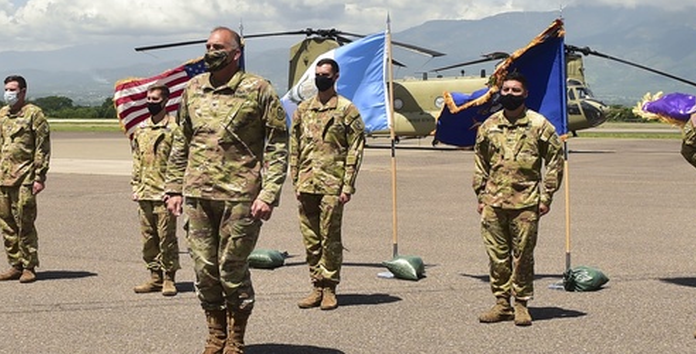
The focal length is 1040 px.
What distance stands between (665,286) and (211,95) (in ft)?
17.6

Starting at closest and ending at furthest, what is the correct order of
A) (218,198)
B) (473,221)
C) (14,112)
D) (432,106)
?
(218,198) → (14,112) → (473,221) → (432,106)

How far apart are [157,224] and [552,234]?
21.4 feet

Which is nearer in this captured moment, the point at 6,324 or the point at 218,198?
the point at 218,198

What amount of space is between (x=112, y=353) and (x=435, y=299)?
327 cm

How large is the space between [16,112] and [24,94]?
0.98ft

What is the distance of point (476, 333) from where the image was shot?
8.15m

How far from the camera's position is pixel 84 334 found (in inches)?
323

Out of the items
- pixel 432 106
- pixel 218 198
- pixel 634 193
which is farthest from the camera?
pixel 432 106

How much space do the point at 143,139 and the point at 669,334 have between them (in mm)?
5525

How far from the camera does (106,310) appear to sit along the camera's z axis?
9.23 m

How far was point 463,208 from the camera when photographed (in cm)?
1792

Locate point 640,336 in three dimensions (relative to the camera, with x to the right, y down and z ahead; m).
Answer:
(2.25, 1.22, 7.92)

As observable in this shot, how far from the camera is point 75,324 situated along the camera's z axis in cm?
860

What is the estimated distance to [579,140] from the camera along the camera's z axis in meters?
46.9

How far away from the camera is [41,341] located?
7.94 meters

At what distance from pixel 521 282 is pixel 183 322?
9.28 feet

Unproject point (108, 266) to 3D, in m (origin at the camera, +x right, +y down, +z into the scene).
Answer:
(-2.70, 1.01, 11.82)

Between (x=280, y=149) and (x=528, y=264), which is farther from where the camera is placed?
(x=528, y=264)

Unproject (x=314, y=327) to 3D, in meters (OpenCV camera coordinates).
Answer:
(-0.27, 1.23, 8.47)

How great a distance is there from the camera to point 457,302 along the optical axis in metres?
9.49

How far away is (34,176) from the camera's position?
36.2 ft

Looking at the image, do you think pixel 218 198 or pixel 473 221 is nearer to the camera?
pixel 218 198
